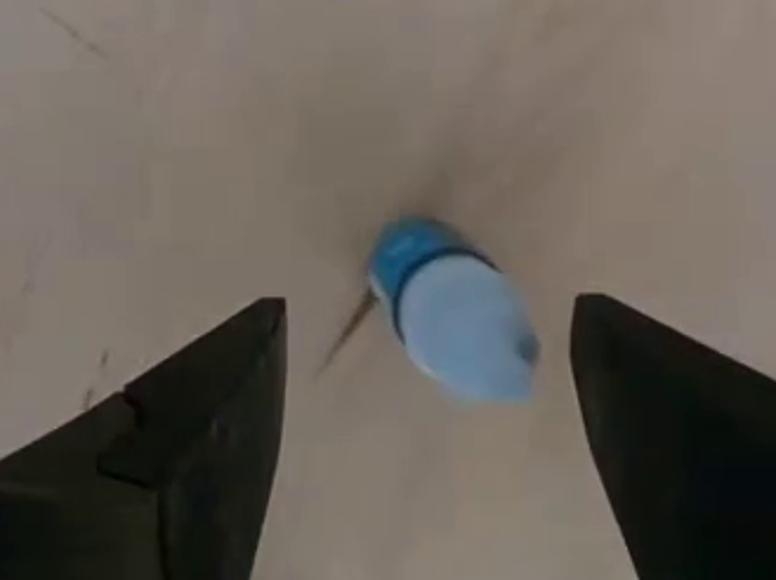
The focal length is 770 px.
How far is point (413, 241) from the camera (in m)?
0.126
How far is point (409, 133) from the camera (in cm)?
13.3
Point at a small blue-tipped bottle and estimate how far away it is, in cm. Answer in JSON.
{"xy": [451, 302], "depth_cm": 10.4}
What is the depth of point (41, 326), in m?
0.131
